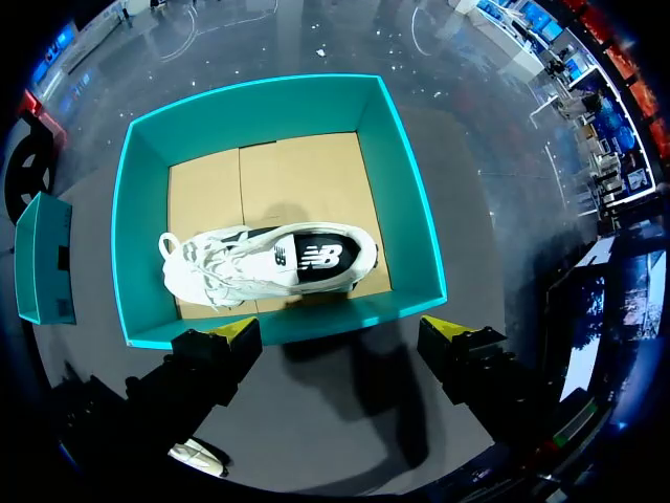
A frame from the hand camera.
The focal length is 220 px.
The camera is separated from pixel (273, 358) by 29.8 cm.
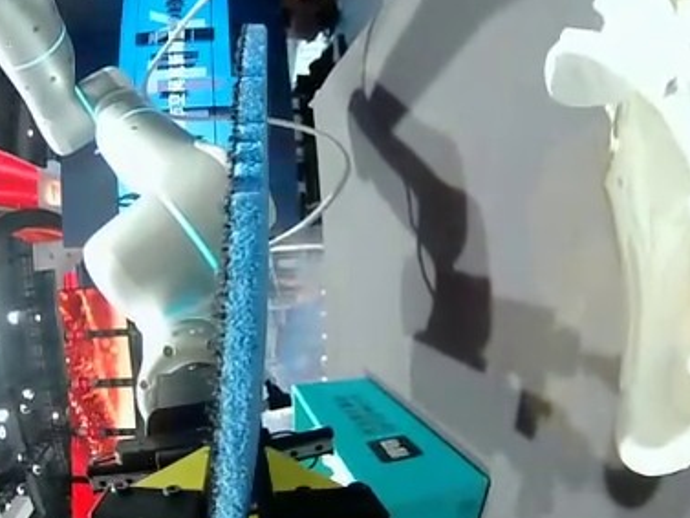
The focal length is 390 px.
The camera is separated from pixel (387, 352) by 61.0 cm.
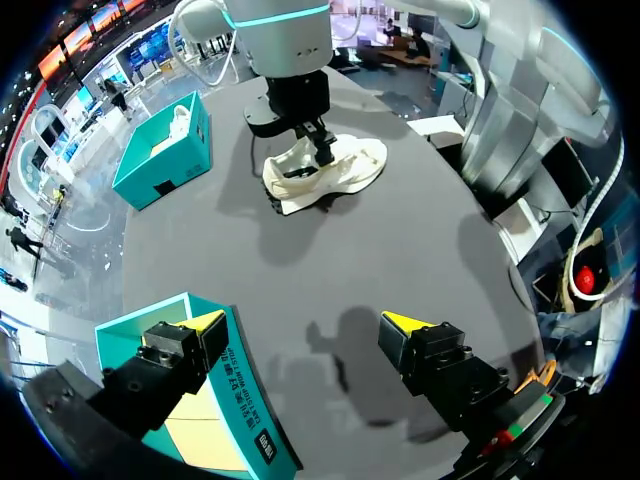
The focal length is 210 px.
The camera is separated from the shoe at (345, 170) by 40.3 cm.
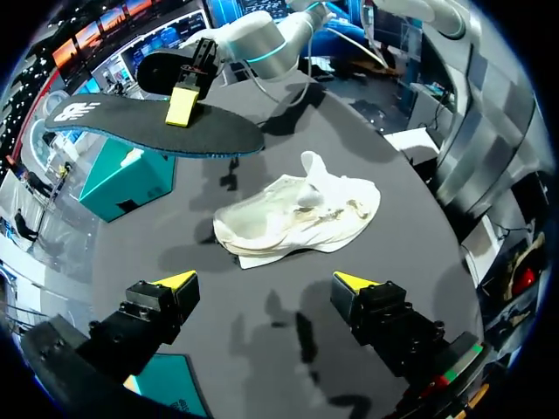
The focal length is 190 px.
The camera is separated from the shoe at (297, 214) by 23.5 cm.
